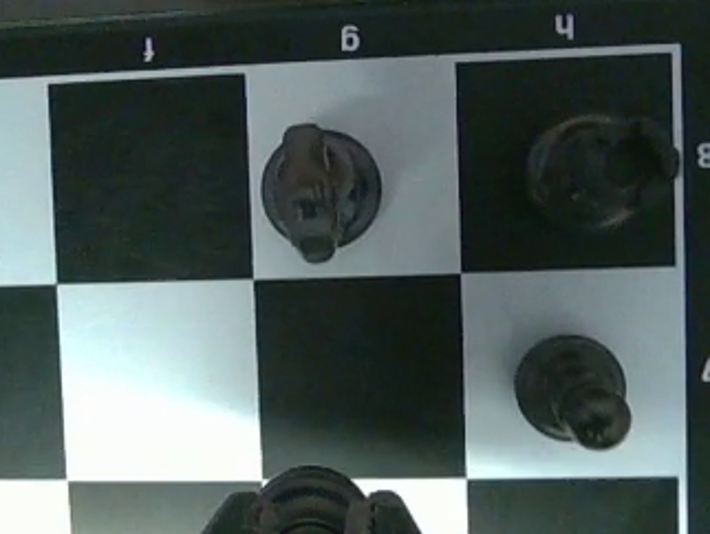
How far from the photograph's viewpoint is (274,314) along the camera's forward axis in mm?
133

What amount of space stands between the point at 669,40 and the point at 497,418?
0.061m

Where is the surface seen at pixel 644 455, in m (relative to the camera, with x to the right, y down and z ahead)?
(0.043, 0.028, 0.133)

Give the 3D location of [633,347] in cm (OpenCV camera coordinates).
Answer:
(4.1, 1.2, 13.1)

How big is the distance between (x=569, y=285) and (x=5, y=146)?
0.090 m

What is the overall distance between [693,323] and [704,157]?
0.080 feet

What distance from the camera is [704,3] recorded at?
12.6 centimetres

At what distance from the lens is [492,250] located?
0.131m

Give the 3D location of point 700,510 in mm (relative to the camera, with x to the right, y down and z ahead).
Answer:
(52, 36, 133)

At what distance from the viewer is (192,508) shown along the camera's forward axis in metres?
0.136

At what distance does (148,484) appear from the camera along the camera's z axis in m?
0.136

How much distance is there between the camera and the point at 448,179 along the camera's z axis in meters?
0.130

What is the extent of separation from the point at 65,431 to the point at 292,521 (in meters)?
0.054

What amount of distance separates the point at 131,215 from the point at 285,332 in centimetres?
3.0

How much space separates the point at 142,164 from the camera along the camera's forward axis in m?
0.132

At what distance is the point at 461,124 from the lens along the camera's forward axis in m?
0.129

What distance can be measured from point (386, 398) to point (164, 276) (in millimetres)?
39

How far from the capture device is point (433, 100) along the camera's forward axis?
0.424ft
